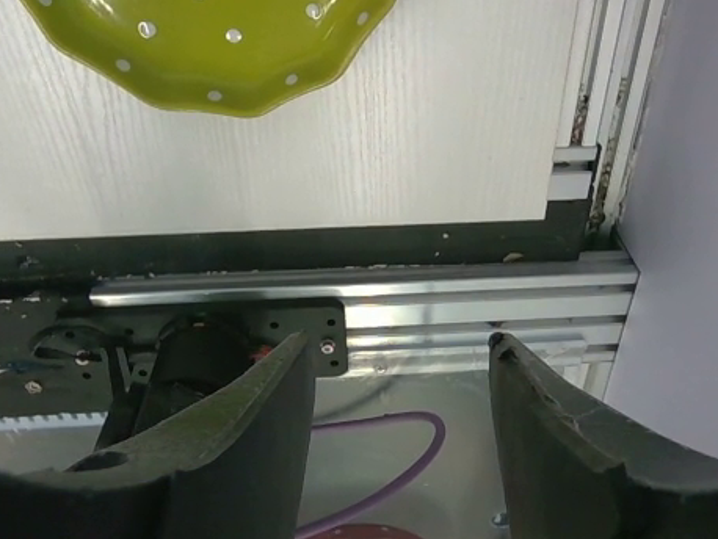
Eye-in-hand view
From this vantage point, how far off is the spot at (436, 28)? roughly 0.332 metres
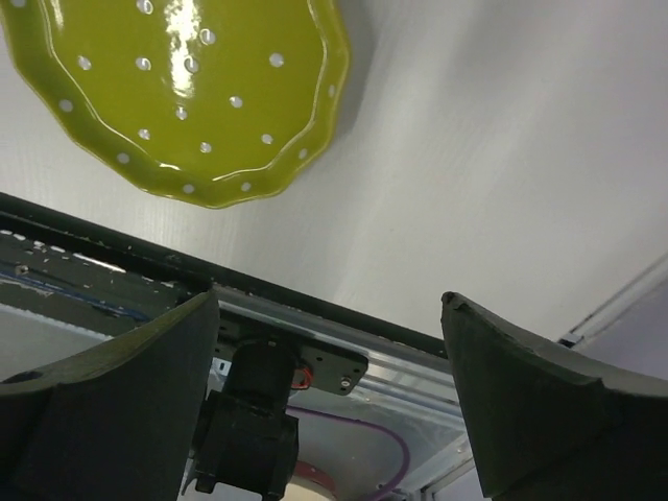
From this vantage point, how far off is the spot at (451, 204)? roughly 0.286 metres
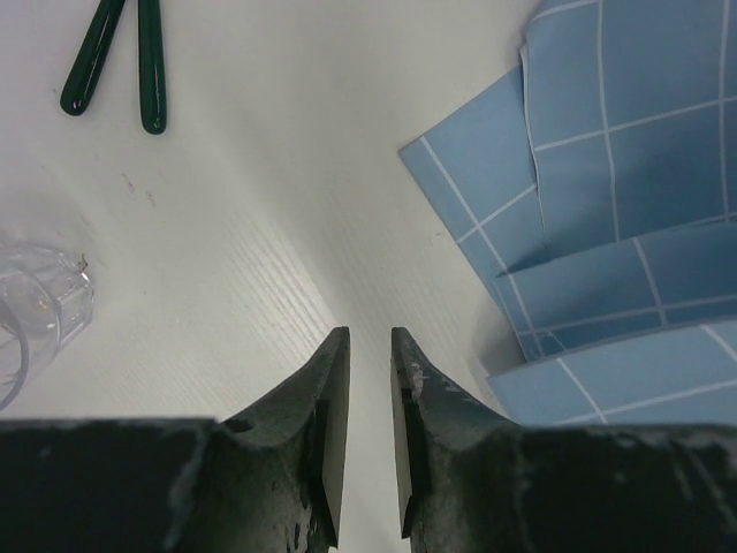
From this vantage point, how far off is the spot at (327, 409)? roughly 0.082 metres
